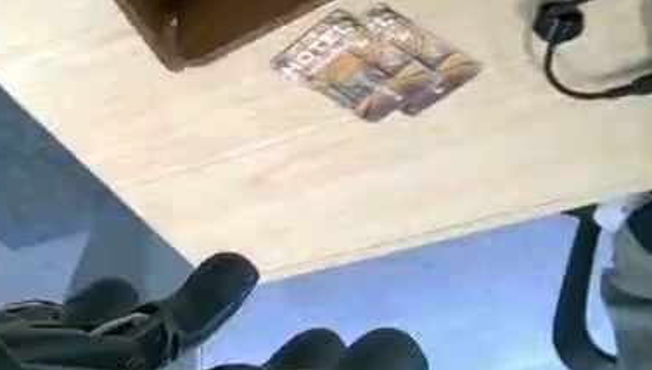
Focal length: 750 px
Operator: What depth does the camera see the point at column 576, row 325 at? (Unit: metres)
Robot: 1.07 m
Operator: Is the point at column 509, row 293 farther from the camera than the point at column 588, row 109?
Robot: yes
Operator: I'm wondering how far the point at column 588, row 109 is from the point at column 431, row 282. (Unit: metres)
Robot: 2.07 m
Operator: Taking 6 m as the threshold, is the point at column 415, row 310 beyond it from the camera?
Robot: no
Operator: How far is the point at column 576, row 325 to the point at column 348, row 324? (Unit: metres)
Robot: 1.71 m
